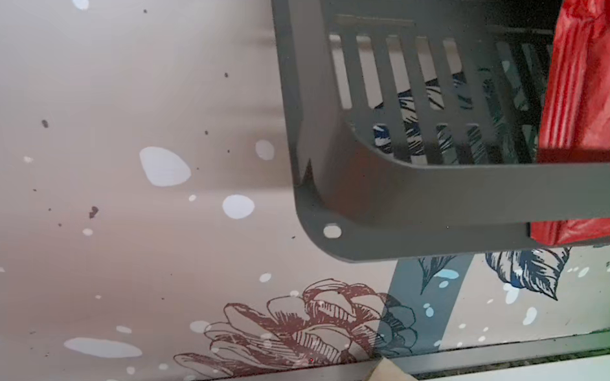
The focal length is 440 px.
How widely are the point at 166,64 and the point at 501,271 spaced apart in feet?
1.239

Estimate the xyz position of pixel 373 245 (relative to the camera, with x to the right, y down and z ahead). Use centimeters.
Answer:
(2.5, 2.0, 16.0)

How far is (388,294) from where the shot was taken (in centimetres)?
44.0

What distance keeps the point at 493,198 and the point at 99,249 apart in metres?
0.301

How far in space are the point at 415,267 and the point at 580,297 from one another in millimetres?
249

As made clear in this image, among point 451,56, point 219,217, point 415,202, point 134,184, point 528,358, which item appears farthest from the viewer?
point 528,358

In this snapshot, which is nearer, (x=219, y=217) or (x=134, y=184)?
(x=134, y=184)

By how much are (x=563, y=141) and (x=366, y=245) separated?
87mm

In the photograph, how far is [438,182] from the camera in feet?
0.376

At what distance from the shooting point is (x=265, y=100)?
0.291 metres

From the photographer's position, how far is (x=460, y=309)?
48.0 centimetres

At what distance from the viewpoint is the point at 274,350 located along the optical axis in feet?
1.495

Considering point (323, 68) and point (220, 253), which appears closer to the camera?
point (323, 68)

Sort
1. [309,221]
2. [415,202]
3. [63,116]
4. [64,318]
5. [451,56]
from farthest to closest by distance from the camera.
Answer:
[64,318] > [63,116] > [451,56] > [309,221] > [415,202]

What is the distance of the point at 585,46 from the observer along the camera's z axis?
16.7 centimetres

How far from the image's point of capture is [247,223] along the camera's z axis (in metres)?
0.350

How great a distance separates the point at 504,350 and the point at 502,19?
1.392 ft

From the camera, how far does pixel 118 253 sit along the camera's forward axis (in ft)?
1.120

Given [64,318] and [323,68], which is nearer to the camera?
[323,68]

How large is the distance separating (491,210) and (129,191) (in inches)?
10.02

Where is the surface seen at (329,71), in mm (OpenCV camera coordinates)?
(7, -28, 119)

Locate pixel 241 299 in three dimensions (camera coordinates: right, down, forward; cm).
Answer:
(-5.9, 9.6, 40.1)

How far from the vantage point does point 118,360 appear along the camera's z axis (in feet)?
1.365
